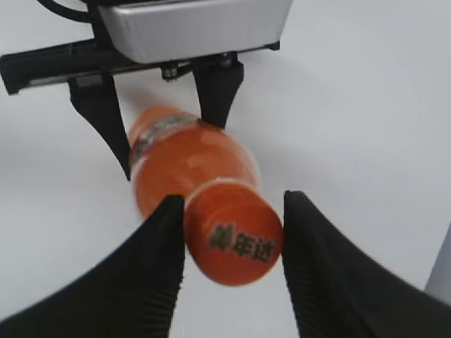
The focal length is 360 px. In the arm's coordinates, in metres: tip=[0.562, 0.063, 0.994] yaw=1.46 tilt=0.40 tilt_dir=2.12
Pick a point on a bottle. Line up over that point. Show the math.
Bottle: at (183, 156)
Spot straight below the gripper: (236, 222)
Offset right in the picture ≈ -0.007 m
Offset up in the picture ≈ 0.012 m
Picture right, in the arm's axes = (cos(yaw), sin(yaw)) = (cos(1.46), sin(1.46)) = (0.111, 0.994)
Picture up, in the arm's axes = (-sin(yaw), cos(yaw)) = (-0.994, 0.111)
Move = offset right × picture right + offset up × picture up = -0.007 × (0.111, 0.994) + 0.012 × (-0.994, 0.111) = (-0.013, -0.006) m
New position = tip + move = (0.562, 0.063) + (-0.013, -0.006) = (0.549, 0.057) m
Distance to move = √((-0.013)² + (-0.006)²) = 0.014 m
Already lined up (within 0.02 m)? 0.014 < 0.02, so yes
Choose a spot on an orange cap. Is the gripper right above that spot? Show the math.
Orange cap: at (233, 229)
Spot straight below the gripper: (236, 222)
Offset right in the picture ≈ -0.004 m
Offset up in the picture ≈ 0.002 m
Picture right, in the arm's axes = (cos(yaw), sin(yaw)) = (cos(1.46), sin(1.46)) = (0.111, 0.994)
Picture up, in the arm's axes = (-sin(yaw), cos(yaw)) = (-0.994, 0.111)
Move = offset right × picture right + offset up × picture up = -0.004 × (0.111, 0.994) + 0.002 × (-0.994, 0.111) = (-0.002, -0.004) m
New position = tip + move = (0.562, 0.063) + (-0.002, -0.004) = (0.560, 0.059) m
Distance to move = √((-0.002)² + (-0.004)²) = 0.004 m
Lined up (within 0.02 m)? 0.004 < 0.02, so yes
